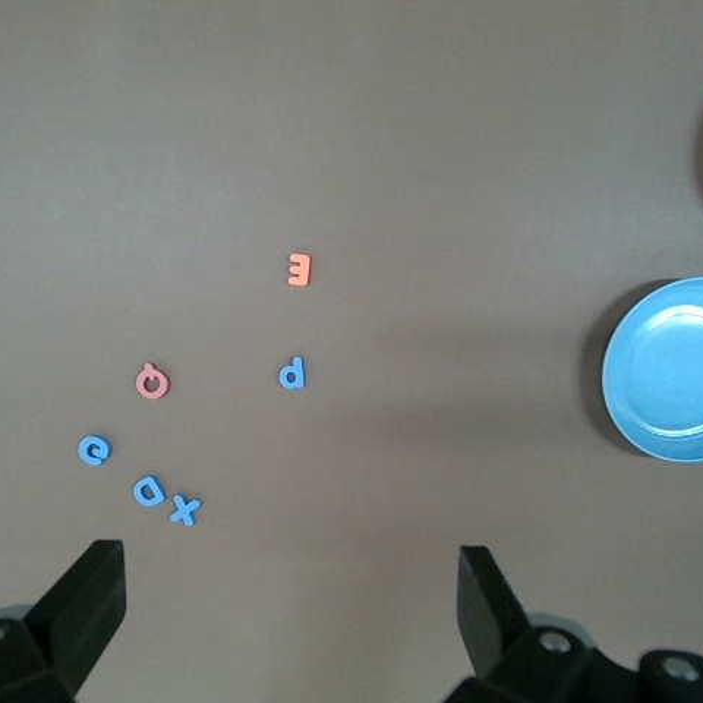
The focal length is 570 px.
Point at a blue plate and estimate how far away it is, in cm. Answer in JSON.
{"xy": [696, 362], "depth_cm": 61.4}
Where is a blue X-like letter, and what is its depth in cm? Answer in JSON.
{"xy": [185, 508], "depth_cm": 63.0}
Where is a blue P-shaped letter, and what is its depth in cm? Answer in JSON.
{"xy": [292, 374], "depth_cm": 61.2}
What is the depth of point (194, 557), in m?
0.646
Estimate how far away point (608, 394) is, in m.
0.600
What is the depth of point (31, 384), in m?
0.613
